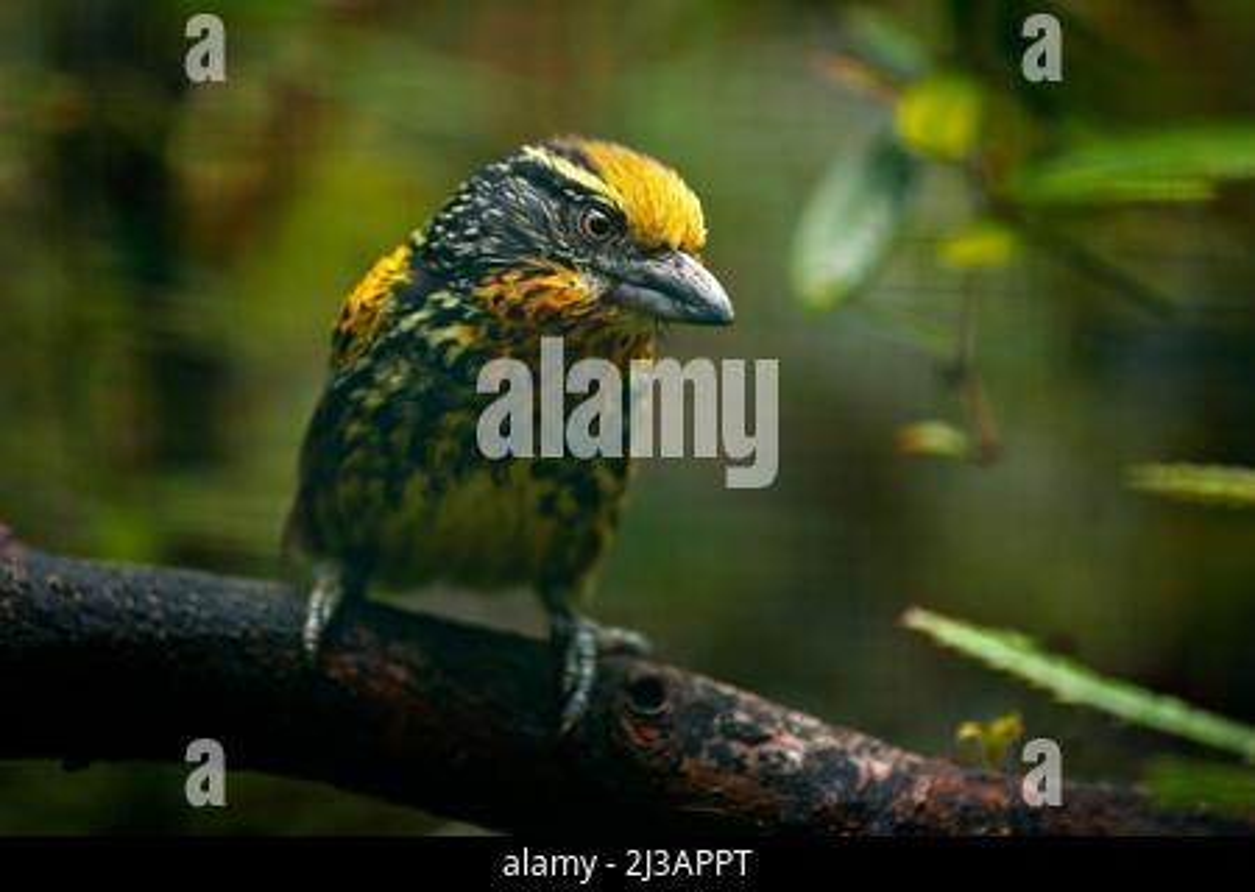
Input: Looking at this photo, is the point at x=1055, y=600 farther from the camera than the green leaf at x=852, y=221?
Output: Yes.
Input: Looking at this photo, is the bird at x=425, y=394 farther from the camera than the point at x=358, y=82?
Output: No.
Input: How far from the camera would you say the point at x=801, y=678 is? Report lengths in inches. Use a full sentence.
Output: The point at x=801, y=678 sits 23.4 inches from the camera.
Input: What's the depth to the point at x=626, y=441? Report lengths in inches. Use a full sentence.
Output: From the viewpoint of this photo, the point at x=626, y=441 is 19.8 inches away.
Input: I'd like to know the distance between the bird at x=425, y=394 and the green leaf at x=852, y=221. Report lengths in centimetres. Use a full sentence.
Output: Going straight from the bird at x=425, y=394 to the green leaf at x=852, y=221 covers 9.2 centimetres.
